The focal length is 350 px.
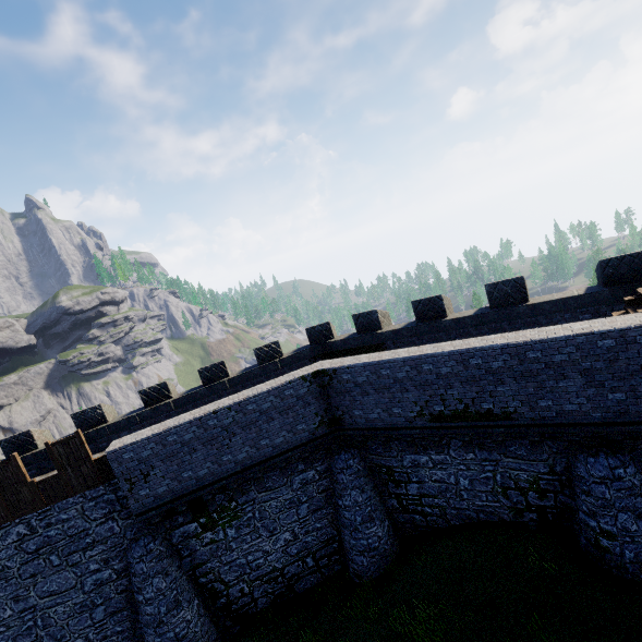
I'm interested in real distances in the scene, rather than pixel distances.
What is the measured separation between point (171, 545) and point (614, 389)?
1561 cm

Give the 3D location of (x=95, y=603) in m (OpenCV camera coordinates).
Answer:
(-8.46, 10.59, 12.57)

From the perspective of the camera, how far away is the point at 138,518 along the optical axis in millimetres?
12430

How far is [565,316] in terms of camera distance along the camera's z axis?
12840 mm

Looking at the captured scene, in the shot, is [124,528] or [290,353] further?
[290,353]

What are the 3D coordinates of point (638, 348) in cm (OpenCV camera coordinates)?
(783, 69, 887)

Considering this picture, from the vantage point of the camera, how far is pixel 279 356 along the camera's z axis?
17687 mm

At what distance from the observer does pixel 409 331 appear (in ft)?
51.5

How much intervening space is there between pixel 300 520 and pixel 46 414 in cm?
8766

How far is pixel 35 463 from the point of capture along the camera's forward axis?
1482cm

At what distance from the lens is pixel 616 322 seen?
928 cm

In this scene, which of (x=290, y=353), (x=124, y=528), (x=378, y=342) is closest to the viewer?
(x=124, y=528)

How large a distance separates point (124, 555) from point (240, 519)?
172 inches

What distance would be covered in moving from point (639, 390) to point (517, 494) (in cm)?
513

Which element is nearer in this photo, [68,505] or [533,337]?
[533,337]

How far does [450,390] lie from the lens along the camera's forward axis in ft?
37.4

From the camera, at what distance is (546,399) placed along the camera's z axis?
10134 mm

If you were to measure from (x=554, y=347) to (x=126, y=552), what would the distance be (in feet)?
52.5

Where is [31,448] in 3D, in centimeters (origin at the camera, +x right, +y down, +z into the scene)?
(-1290, 569, 1498)

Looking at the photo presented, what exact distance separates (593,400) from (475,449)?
393 centimetres

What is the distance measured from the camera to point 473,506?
1272 centimetres

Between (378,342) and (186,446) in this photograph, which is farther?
(378,342)

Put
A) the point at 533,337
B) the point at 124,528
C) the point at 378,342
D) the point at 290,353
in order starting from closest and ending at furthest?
the point at 533,337, the point at 124,528, the point at 378,342, the point at 290,353
